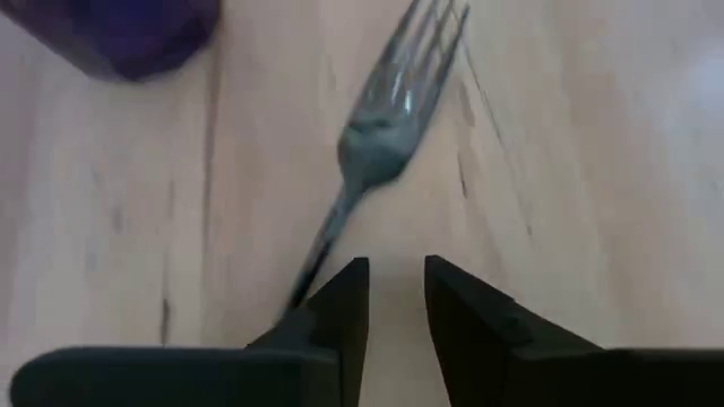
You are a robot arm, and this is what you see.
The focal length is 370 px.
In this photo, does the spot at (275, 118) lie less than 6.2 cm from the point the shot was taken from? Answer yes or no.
No
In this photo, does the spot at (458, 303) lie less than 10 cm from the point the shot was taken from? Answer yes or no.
Yes
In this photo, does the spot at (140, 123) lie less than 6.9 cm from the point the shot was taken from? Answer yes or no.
No
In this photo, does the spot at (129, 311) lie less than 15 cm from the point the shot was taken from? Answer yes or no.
Yes
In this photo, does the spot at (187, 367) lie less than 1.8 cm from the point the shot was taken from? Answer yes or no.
No
